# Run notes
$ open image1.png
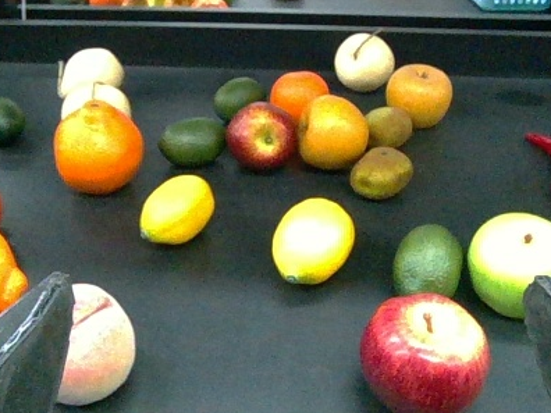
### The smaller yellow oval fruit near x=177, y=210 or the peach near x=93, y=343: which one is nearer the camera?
The peach

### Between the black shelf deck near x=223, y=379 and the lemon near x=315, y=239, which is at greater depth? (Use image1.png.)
The lemon

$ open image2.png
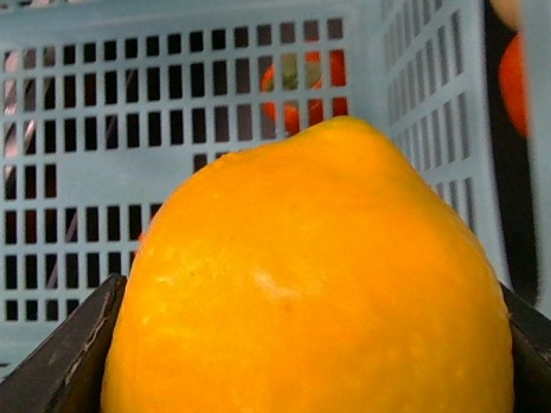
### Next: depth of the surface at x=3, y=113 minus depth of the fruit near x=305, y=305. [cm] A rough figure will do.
27 cm

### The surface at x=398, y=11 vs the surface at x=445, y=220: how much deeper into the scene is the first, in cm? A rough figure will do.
18 cm

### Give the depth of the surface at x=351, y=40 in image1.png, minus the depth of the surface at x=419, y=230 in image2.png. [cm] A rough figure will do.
80 cm

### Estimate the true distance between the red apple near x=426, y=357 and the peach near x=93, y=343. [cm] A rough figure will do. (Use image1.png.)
21 cm

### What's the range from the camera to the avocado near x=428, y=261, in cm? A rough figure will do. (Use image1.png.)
47 cm

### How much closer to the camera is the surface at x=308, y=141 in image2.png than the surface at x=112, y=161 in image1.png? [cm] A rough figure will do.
49 cm

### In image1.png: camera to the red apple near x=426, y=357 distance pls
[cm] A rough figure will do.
35 cm

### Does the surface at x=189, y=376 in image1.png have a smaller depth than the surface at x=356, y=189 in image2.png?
No

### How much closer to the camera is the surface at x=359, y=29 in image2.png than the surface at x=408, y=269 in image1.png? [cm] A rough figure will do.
16 cm

